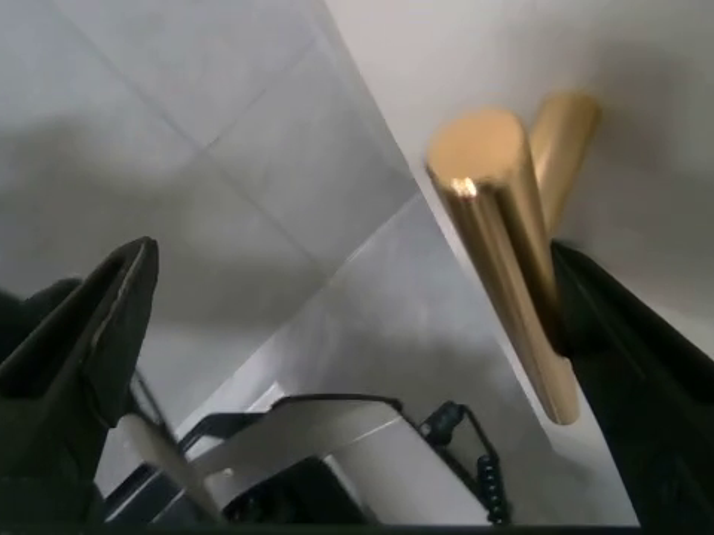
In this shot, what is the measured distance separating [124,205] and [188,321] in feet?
0.816

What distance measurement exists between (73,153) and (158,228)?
14.5 centimetres

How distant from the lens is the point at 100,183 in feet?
1.778

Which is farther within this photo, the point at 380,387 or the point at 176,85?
the point at 380,387

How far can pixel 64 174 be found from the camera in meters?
0.514

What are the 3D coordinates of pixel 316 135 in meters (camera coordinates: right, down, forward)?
(-0.058, -0.180, 0.666)

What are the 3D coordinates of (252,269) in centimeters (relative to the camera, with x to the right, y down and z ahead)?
(-16.8, 0.3, 76.5)

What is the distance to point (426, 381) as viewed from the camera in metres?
0.767

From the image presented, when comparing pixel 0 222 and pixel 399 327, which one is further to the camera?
pixel 399 327

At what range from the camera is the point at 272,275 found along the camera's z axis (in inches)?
31.40

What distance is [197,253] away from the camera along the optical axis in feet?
2.244

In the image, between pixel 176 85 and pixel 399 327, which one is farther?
pixel 399 327

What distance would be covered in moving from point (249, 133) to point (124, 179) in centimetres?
16.2

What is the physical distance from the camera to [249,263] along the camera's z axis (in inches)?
29.58

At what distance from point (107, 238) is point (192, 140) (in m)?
0.168

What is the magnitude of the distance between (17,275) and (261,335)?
0.417 meters

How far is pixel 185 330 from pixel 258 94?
40.0 centimetres

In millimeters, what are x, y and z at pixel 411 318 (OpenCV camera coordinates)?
(87, 85, 823)

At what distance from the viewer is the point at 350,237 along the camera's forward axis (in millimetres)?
842

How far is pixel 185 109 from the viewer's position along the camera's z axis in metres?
0.541

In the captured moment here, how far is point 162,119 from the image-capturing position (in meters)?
0.535
